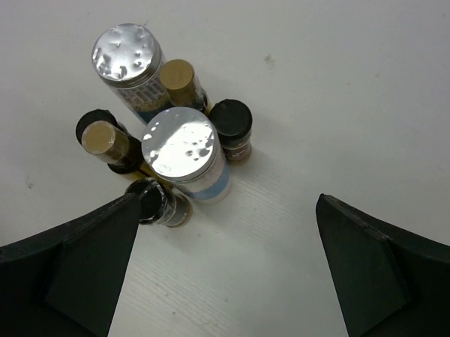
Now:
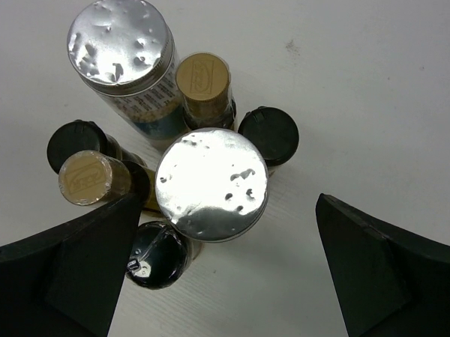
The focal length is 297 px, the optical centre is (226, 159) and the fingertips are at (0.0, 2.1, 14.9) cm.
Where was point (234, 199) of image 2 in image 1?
[193, 154]
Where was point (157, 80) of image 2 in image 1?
[149, 78]
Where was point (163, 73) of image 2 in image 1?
[153, 73]
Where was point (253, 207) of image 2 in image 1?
[204, 159]
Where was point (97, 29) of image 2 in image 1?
[111, 45]
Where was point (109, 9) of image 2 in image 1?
[119, 32]
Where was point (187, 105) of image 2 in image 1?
[169, 95]
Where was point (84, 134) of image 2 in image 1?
[101, 117]
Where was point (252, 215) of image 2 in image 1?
[203, 164]
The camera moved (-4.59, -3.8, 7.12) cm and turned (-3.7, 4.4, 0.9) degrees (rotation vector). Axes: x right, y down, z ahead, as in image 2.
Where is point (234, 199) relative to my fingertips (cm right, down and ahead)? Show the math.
Same point in image 1: (193, 154)
Lens distortion: small
With the camera's turn undone = (193, 154) rotated by (3.7, -4.4, -0.9) degrees = (169, 135)
Parallax in x = 169 - 234 = -65 px
Pixels from centre = 169 - 226 = -57 px
Depth = (focal length * move right - pixels from centre * move ahead) / parallax = (297 * (-4.59) - (-57) * 7.12) / (-65) = (-1363.23 - (-405.84)) / (-65) = -957.39 / (-65) = 14.7 cm
Right of the camera = (x - centre x) * depth / focal length = (234 - 226) * 14.7 / 297 = 0.4 cm
Down from the camera = (y - centre y) * depth / focal length = (199 - 159) * 14.7 / 297 = 2.0 cm
Offset = (right, down, depth) - fingertips = (0.4, 2.0, 14.7) - (0.0, 2.1, 14.9) = (0.4, -0.1, -0.2) cm
Between the fingers? yes
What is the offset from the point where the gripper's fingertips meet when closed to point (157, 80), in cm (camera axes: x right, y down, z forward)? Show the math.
Same point in image 1: (149, 78)
Lens distortion: small
With the camera's turn undone = (149, 78) rotated by (3.7, -4.4, -0.9) degrees = (121, 56)
Parallax in x = 121 - 157 = -36 px
Pixels from centre = 121 - 226 = -105 px
Depth = (focal length * move right - pixels from centre * move ahead) / parallax = (297 * (-4.59) - (-105) * 7.12) / (-36) = (-1363.23 - (-747.6)) / (-36) = -615.63 / (-36) = 17.1 cm
Right of the camera = (x - centre x) * depth / focal length = (157 - 226) * 17.1 / 297 = -4.0 cm
Down from the camera = (y - centre y) * depth / focal length = (80 - 159) * 17.1 / 297 = -4.5 cm
Offset = (right, down, depth) - fingertips = (-4.0, -4.5, 17.1) - (0.0, 2.1, 14.9) = (-4.0, -6.6, 2.2) cm
Between the fingers? no
